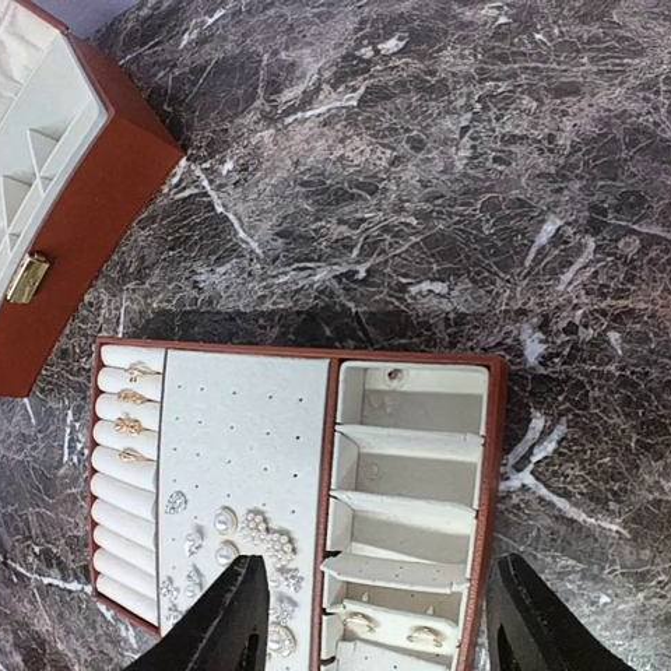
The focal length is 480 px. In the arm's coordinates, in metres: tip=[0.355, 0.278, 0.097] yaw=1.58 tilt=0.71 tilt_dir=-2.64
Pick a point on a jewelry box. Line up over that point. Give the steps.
Jewelry box: at (347, 467)
Where the gripper would land: (451, 518)
Offset right in the image ≈ -0.041 m
Offset up in the image ≈ 0.016 m
Image right, in the arm's axes = (cos(yaw), sin(yaw)) = (cos(1.58), sin(1.58)) = (-0.009, 1.000)
Image up, in the arm's axes = (-sin(yaw), cos(yaw)) = (-1.000, -0.009)
Move = offset right × image right + offset up × image up = -0.041 × (-0.009, 1.000) + 0.016 × (-1.000, -0.009) = (-0.016, -0.041) m
Goal = tip + move = (0.355, 0.278) + (-0.016, -0.041) = (0.339, 0.237) m
Distance to move = √((-0.016)² + (-0.041)²) = 0.044 m
Lined up to begin with (within 0.02 m)? 0.044 ≥ 0.02, so no
